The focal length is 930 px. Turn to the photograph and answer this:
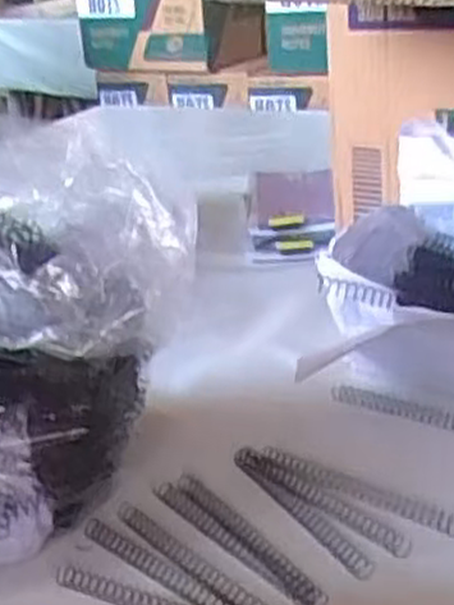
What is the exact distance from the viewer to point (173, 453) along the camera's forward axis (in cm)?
64.5

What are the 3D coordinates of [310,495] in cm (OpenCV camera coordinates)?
(5.3, 12.4, 59.5)

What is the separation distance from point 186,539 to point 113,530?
0.161ft

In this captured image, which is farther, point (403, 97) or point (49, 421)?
point (403, 97)

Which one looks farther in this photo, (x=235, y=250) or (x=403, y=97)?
(x=235, y=250)

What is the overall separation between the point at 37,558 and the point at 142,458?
0.11 metres

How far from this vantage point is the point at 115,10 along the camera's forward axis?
2205mm

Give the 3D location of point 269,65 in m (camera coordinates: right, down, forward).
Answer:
(0.095, -0.539, 2.176)

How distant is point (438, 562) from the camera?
20.65 inches

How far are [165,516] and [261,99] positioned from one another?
5.670 feet

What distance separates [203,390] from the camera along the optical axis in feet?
2.42

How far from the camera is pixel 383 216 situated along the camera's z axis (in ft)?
2.49

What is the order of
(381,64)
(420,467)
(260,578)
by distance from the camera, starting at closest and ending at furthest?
(260,578) → (420,467) → (381,64)

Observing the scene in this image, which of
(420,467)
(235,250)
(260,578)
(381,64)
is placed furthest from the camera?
(235,250)

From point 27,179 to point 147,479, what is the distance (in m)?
0.21

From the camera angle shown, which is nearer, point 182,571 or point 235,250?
point 182,571

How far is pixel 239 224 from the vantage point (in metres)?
1.07

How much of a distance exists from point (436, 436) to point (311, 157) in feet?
2.89

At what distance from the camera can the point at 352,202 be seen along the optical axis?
0.84 meters

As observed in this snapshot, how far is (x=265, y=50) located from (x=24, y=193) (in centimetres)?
167.3

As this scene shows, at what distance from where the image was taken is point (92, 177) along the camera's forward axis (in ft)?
1.87

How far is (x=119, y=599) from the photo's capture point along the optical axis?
1.707 ft

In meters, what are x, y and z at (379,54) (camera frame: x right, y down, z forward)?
(0.118, -0.193, 0.750)
